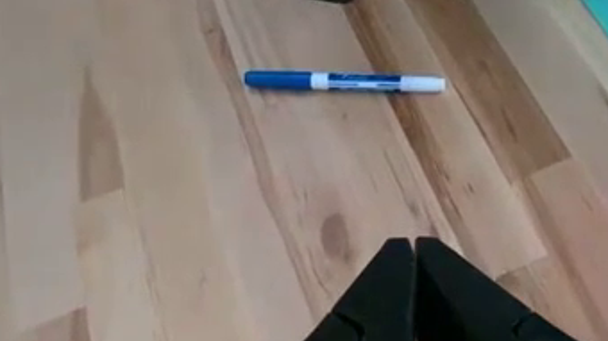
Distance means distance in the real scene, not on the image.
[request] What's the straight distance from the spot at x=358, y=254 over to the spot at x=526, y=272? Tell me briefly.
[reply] I'd say 3.8 in.
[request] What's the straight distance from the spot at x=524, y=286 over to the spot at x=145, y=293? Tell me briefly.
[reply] I'd say 8.7 in.
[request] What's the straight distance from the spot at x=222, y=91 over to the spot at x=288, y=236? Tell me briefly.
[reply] I'd say 4.8 in.
